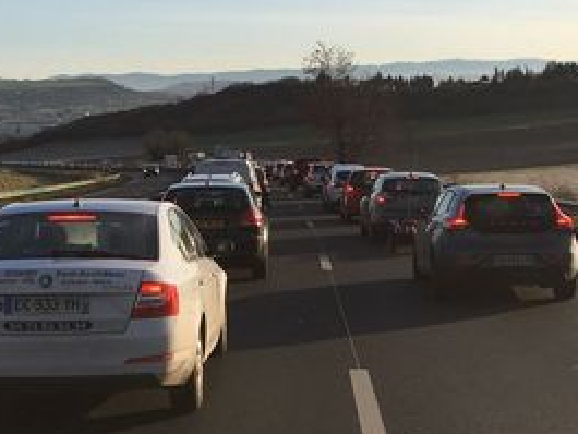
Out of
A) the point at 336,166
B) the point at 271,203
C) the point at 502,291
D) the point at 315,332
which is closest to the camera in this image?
the point at 315,332

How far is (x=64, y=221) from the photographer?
9135mm

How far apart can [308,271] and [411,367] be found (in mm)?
9540

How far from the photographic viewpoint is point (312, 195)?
55.4m

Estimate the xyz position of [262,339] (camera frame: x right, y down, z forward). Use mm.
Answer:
(-258, 1217, 12423)

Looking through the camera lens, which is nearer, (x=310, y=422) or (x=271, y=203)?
(x=310, y=422)

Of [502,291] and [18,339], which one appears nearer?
[18,339]

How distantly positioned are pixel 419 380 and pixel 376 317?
13.7ft

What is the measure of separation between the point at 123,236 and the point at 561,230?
8.03 metres

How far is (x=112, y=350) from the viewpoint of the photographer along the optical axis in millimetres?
7978

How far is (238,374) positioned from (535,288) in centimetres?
798

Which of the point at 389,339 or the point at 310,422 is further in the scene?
the point at 389,339

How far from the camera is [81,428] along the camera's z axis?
8.29 m

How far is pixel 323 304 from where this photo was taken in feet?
50.6

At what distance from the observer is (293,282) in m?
18.3

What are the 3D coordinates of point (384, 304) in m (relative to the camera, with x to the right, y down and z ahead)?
(1.19, 1.08, 15.39)

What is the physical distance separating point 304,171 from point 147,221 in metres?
52.6

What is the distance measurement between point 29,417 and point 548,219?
873 cm

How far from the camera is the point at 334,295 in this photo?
1644cm

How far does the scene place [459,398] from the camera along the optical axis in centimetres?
913

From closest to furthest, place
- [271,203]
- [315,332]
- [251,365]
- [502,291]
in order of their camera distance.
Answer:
[251,365], [315,332], [502,291], [271,203]

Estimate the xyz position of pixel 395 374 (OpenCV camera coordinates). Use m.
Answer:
(0.88, 1.29, 10.22)

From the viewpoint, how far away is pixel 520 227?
15.6 metres
